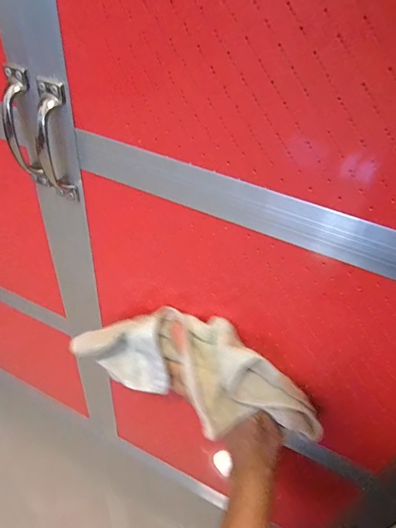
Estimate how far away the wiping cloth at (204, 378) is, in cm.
35.8
